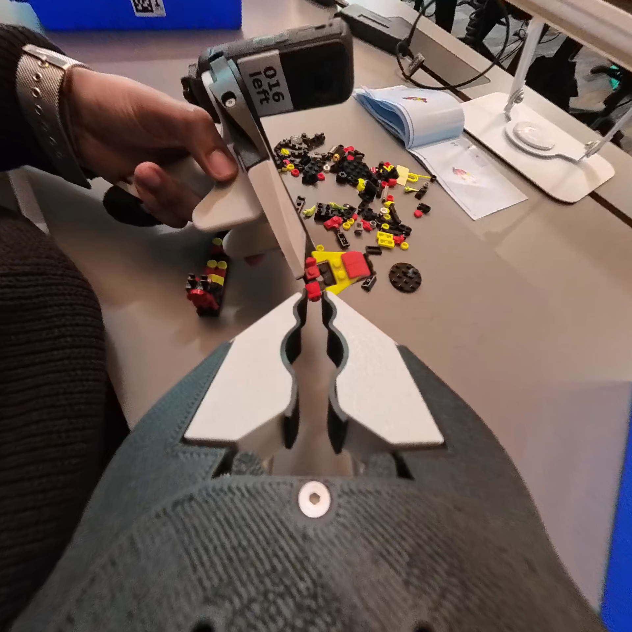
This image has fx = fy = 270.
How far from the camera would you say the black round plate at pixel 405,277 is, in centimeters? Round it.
Roughly 25 centimeters from the viewpoint.
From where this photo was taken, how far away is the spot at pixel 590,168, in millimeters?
It's 385 millimeters away.
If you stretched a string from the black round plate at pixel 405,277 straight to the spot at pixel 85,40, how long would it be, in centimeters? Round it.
About 52 centimeters apart.
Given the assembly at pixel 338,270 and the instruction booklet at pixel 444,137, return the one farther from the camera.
The instruction booklet is farther.
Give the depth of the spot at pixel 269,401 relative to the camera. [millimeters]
The depth is 73 millimeters.
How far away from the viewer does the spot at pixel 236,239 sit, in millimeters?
Maybe 191 millimeters.
